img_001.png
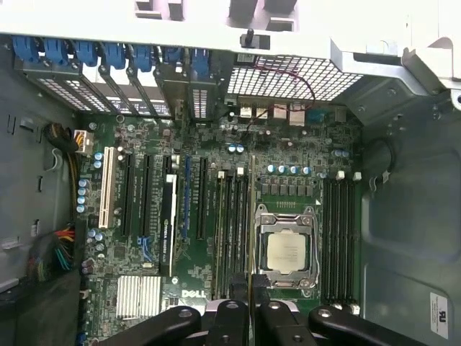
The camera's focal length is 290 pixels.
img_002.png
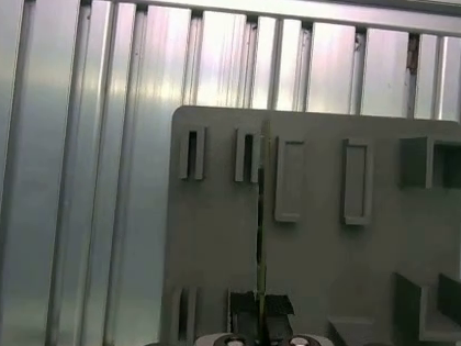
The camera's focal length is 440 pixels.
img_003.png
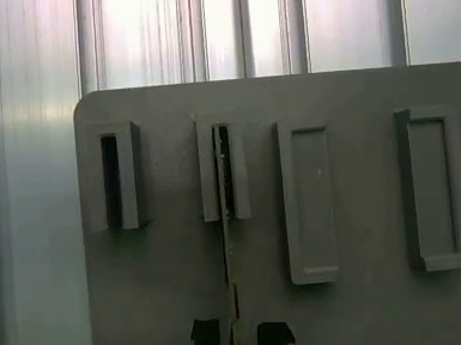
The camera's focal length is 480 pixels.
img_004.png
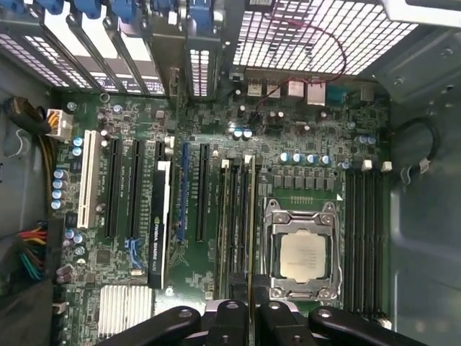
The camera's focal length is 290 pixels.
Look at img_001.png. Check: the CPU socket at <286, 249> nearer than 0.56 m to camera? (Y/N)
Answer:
Y.
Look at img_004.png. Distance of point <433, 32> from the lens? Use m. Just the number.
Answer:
0.175
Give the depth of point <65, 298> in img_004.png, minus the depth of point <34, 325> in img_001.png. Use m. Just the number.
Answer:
0.041
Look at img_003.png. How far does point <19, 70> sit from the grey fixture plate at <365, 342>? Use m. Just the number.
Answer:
0.166
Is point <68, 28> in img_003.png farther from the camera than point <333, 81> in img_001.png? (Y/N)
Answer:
N.
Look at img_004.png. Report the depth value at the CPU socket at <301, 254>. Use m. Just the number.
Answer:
0.266
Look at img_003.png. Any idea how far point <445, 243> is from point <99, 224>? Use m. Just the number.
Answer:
0.121
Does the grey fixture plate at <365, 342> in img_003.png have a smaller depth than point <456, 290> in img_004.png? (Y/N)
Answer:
Y.
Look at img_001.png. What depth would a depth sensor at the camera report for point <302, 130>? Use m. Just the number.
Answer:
0.336
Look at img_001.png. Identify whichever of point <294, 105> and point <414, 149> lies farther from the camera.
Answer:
point <294, 105>
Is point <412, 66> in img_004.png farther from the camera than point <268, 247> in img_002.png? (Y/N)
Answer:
N.
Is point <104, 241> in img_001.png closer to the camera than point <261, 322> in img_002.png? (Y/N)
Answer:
N.
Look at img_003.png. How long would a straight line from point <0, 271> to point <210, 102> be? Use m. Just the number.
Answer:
0.102
